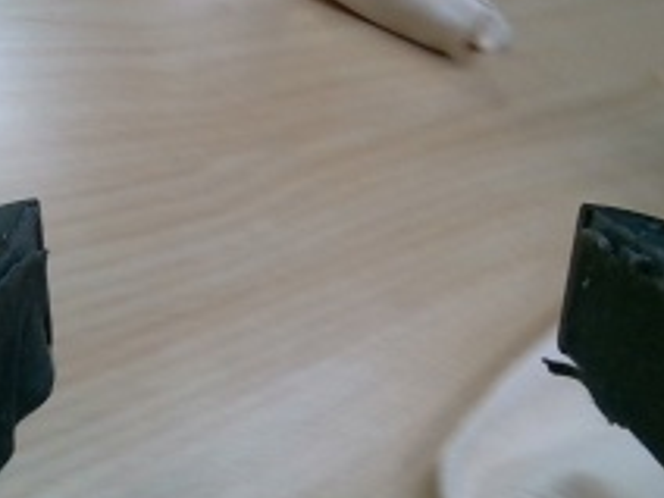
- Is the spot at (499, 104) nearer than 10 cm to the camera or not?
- no
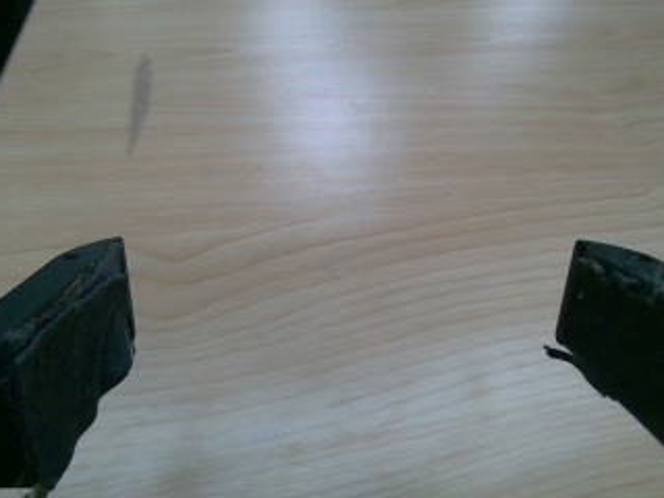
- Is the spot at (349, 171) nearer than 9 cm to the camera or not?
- no
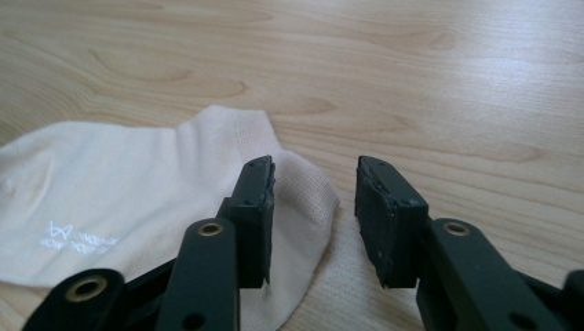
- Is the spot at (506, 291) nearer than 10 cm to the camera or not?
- yes
